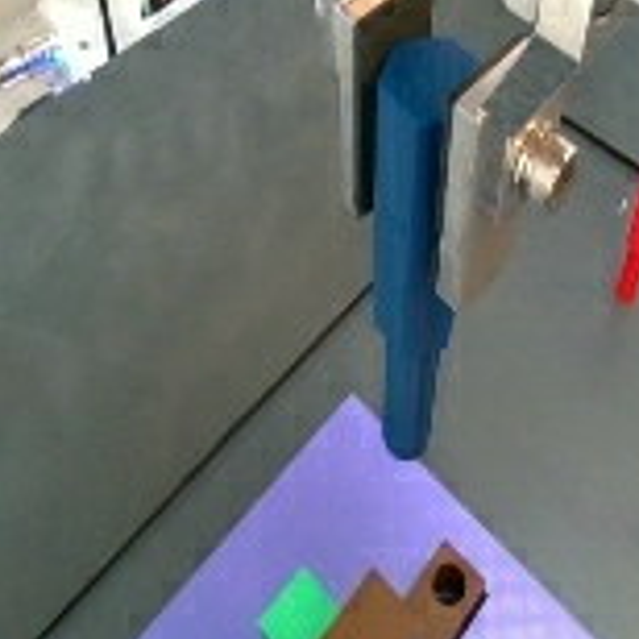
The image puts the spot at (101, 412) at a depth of 442 mm.
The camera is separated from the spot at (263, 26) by 507 mm.
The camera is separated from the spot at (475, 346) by 513 mm.
